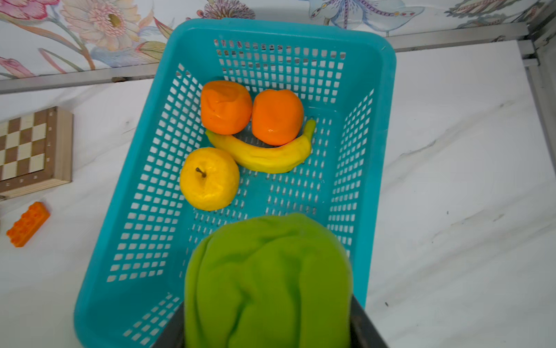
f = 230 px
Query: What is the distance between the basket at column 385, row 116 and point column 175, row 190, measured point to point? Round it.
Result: 27 centimeters.
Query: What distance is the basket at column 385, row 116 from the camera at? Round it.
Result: 22 centimeters.
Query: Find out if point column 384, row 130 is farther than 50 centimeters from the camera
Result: No.
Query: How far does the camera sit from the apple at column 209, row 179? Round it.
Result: 27 centimeters.
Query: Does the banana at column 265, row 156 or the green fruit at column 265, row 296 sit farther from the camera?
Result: The banana.
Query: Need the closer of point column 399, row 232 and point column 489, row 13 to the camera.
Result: Point column 399, row 232.
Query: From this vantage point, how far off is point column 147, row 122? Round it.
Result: 26 centimeters.
